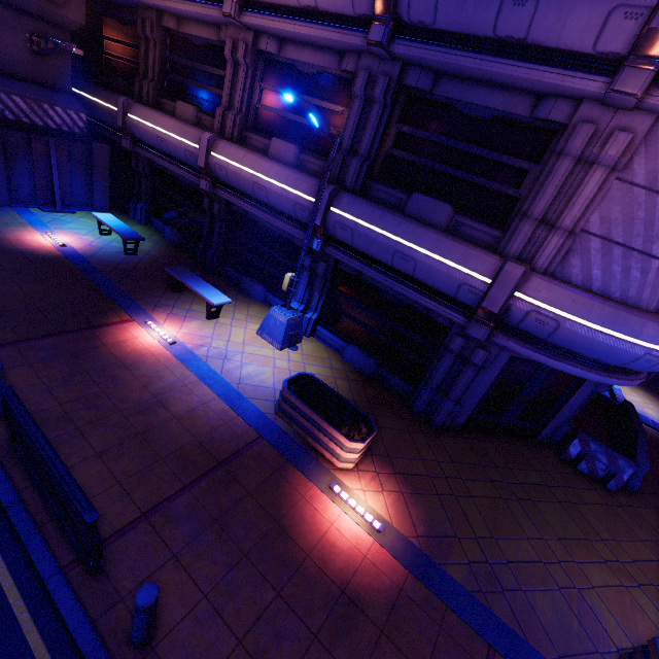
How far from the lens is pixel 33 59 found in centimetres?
1145

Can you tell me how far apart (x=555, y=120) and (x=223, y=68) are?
1029 cm

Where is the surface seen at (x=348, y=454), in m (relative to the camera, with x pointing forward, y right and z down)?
(6.61, 0.38, 2.51)

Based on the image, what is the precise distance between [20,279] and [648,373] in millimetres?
17023

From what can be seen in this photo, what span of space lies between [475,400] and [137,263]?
1187 centimetres

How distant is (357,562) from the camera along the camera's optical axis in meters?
5.37

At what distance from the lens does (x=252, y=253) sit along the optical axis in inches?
481

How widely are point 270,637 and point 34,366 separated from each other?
21.5ft

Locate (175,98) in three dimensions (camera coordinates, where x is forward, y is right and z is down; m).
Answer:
(12.63, -5.90, -8.86)

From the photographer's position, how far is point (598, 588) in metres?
6.38

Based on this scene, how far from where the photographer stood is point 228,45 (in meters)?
9.98

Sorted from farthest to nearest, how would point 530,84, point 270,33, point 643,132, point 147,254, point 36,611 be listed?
point 147,254, point 270,33, point 530,84, point 643,132, point 36,611

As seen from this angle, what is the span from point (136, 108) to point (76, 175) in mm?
3907

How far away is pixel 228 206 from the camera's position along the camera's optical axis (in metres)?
11.9

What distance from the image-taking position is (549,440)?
33.4ft

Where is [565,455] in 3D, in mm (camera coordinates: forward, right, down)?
(9625, 6903, 3685)

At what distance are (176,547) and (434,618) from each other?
4.01 m

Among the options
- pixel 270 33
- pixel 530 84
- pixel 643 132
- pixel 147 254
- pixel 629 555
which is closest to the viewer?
pixel 643 132

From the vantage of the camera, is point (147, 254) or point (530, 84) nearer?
point (530, 84)

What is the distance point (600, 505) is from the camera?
8.51m

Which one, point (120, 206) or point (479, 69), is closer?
point (479, 69)

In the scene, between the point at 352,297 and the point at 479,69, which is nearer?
the point at 479,69

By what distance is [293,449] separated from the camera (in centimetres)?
688
